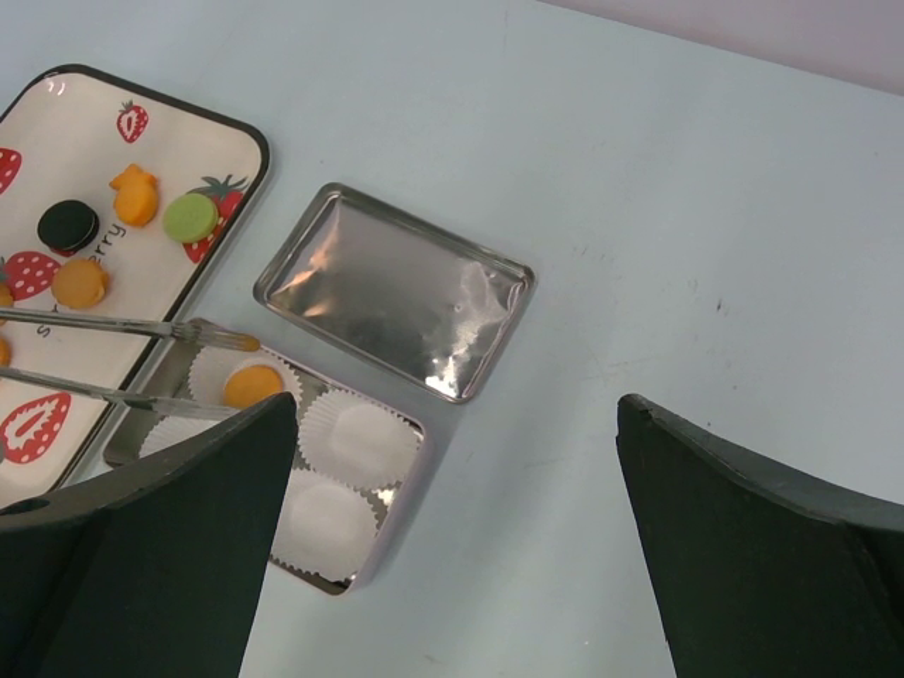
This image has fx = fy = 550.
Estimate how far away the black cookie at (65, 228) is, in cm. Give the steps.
True span ~ 4.6 cm
Endpoints: (50, 249), (84, 204)
Apparent span = sqrt((84 - 50)**2 + (249 - 204)**2) = 56 px
Depth = focal length * true span / apparent span = 550 * 4.6 / 56 = 45.2 cm
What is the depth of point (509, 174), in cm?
45.2
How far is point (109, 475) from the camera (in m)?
0.09
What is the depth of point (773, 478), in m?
0.09
